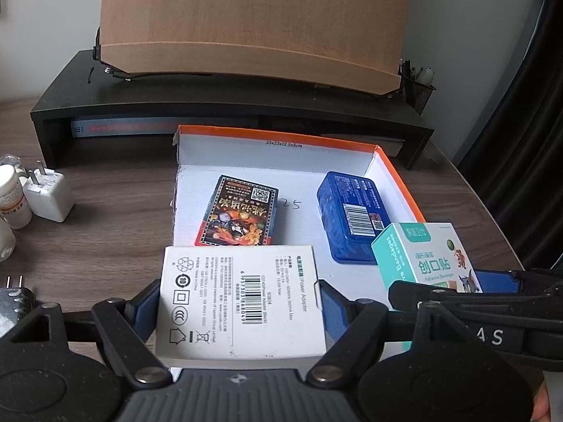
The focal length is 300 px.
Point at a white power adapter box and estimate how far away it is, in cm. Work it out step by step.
Location: (239, 299)
Edges: (158, 308), (321, 306)
Span in pixels = √((321 - 158)² + (308 - 306)²) = 163 px
Real span ≈ 7.1 cm
Depth = focal length · real span / span in pixels = 300 · 7.1 / 163 = 13.1 cm
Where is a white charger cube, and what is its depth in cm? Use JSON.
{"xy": [49, 195], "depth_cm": 21.4}
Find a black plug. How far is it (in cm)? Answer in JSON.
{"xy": [7, 308], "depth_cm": 16.0}
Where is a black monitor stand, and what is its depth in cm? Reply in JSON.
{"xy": [225, 103], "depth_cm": 27.6}
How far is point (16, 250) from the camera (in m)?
0.214
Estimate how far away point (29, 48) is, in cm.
33.6
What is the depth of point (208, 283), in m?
0.131
